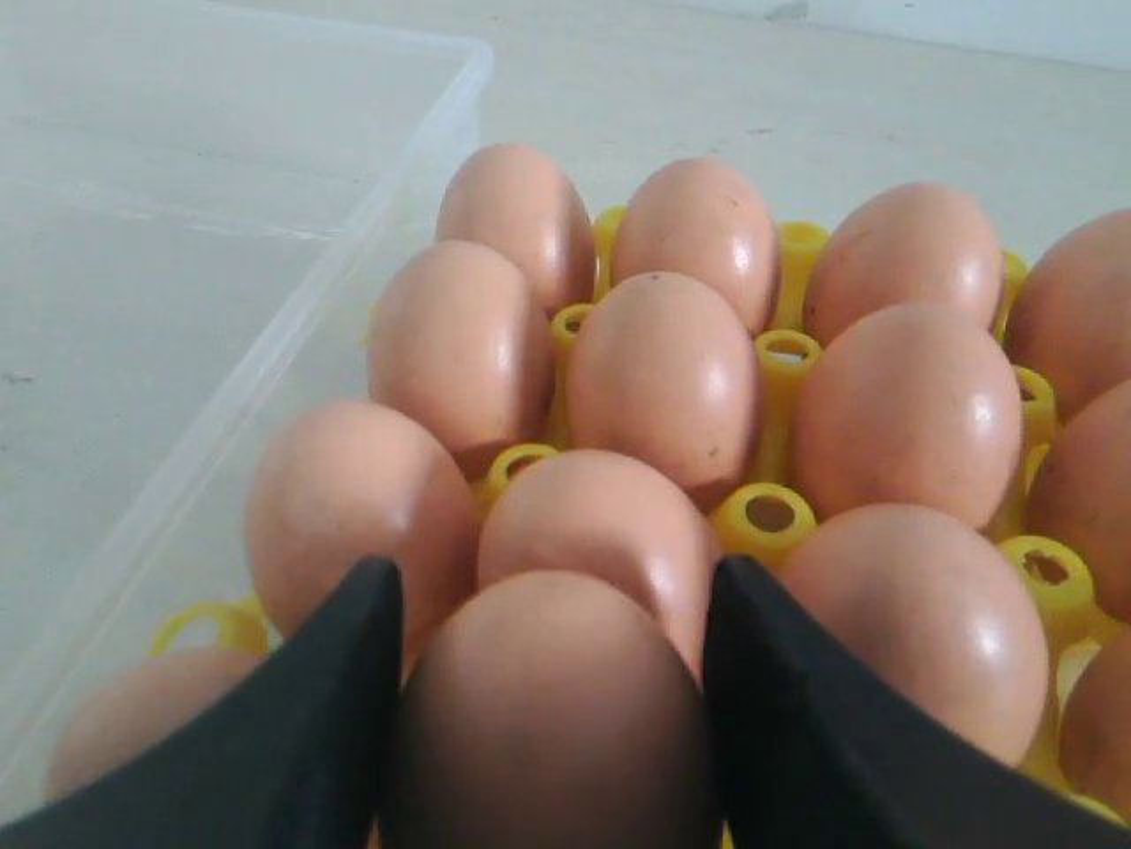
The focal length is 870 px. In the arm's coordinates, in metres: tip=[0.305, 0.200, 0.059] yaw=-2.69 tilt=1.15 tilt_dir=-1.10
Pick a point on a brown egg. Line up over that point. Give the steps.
Brown egg: pixel (550, 726)
Spot straight below the gripper: (558, 618)
Offset right in the image ~ 0.000 m
Offset up in the image ~ -0.023 m
Image right, in the arm's axes = (cos(yaw), sin(yaw)) = (cos(-2.69), sin(-2.69)) = (-0.900, -0.436)
Image up, in the arm's axes = (-sin(yaw), cos(yaw)) = (0.436, -0.900)
Move = offset right * image right + offset up * image up = 0.000 * (-0.900, -0.436) + (-0.023) * (0.436, -0.900) = (-0.010, 0.021) m
New position = tip + move = (0.305, 0.200) + (-0.010, 0.021) = (0.295, 0.221) m
Length of the move = sqrt((-0.010)**2 + 0.021**2) = 0.023 m
Lined up to begin with (within 0.02 m)? 0.023 >= 0.02, so no
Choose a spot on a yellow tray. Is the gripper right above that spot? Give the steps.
Yellow tray: pixel (771, 517)
Spot straight below the gripper: (558, 618)
Offset right in the image ~ 0.042 m
Offset up in the image ~ 0.042 m
Image right, in the arm's axes = (cos(yaw), sin(yaw)) = (cos(-2.69), sin(-2.69)) = (-0.900, -0.436)
Image up, in the arm's axes = (-sin(yaw), cos(yaw)) = (0.436, -0.900)
Move = offset right * image right + offset up * image up = 0.042 * (-0.900, -0.436) + 0.042 * (0.436, -0.900) = (-0.019, -0.056) m
New position = tip + move = (0.305, 0.200) + (-0.019, -0.056) = (0.286, 0.144) m
Length of the move = sqrt((-0.019)**2 + (-0.056)**2) = 0.059 m
Lined up (within 0.02 m)? 0.059 >= 0.02, so no
